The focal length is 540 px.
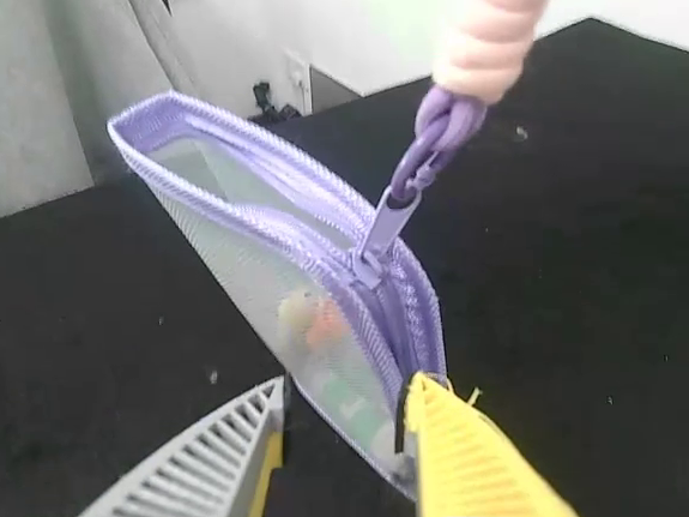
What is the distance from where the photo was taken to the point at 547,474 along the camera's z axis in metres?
0.281

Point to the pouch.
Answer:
[261,248]

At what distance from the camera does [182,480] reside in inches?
3.47

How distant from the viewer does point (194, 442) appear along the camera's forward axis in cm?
9.7

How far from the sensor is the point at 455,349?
351 millimetres
